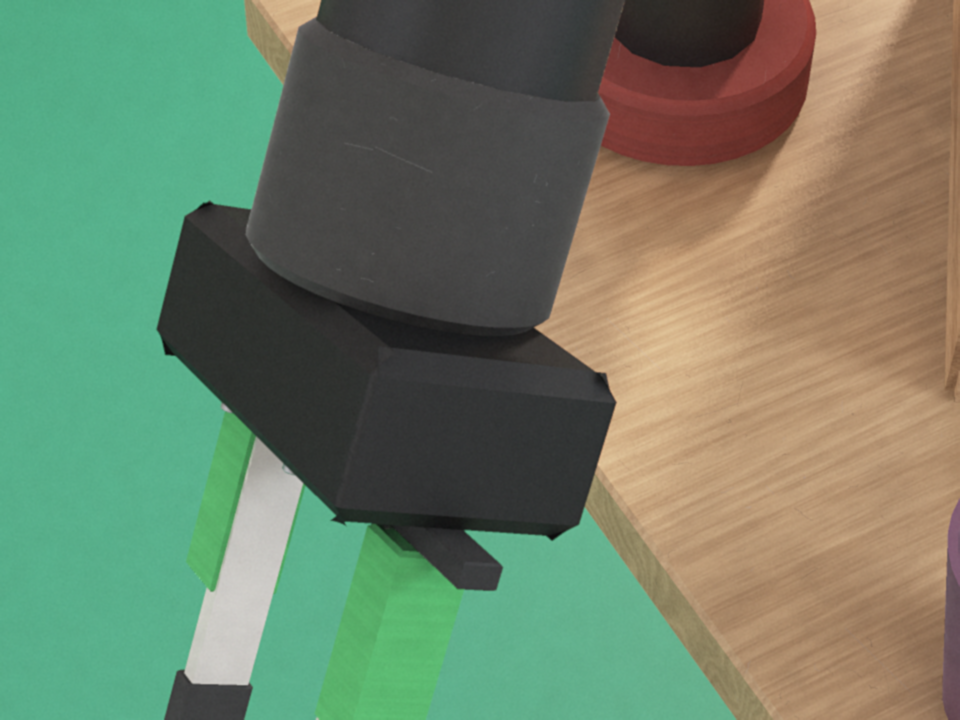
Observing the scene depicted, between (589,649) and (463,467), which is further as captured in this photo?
(589,649)

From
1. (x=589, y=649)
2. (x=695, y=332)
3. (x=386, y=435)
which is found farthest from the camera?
(x=589, y=649)

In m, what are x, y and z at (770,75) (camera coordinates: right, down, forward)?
(0.110, -0.108, 0.887)

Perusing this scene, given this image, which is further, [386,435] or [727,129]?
[727,129]

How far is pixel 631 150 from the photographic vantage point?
899 mm

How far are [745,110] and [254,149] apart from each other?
0.924 m

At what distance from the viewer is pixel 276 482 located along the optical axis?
54.0cm

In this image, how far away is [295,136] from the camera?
474 mm

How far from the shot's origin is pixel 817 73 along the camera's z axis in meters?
0.938

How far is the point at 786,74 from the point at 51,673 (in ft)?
2.499

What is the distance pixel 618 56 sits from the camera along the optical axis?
893 mm

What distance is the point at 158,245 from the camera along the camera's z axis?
1.702 metres

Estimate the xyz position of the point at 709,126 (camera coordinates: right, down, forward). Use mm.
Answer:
(87, -88, 884)

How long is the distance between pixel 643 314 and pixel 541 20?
40.4cm

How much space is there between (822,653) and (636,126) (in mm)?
228

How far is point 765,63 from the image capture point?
891 mm

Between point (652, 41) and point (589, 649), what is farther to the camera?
point (589, 649)

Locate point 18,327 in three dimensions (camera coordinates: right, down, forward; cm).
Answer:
(-32.6, -2.3, 165.2)

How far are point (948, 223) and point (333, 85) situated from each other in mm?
468

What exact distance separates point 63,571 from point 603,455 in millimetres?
778

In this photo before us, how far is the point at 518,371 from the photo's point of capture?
0.466m

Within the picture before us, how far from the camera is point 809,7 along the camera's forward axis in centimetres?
91.5

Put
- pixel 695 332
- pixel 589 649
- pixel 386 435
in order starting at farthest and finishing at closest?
pixel 589 649 → pixel 695 332 → pixel 386 435
